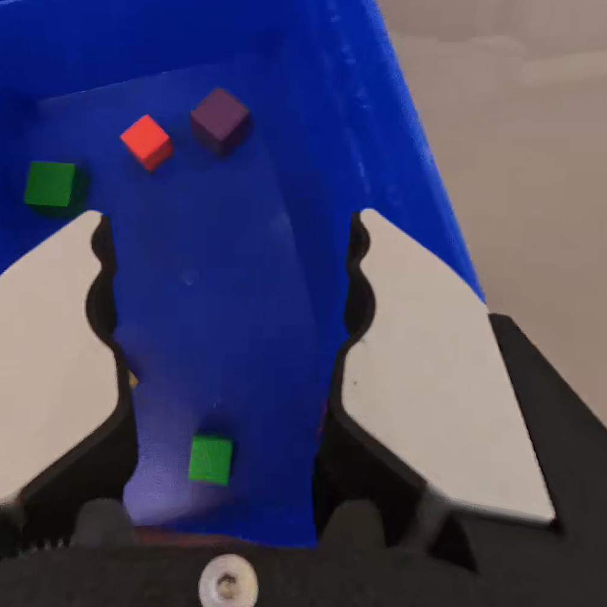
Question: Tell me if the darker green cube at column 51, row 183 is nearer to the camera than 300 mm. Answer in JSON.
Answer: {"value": true}

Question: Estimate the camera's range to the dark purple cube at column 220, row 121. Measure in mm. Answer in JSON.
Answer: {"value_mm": 258}

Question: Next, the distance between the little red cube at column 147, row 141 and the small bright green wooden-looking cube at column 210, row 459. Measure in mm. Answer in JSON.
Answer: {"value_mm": 173}

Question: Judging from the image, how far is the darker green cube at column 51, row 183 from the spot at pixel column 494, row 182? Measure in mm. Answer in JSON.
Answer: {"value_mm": 257}

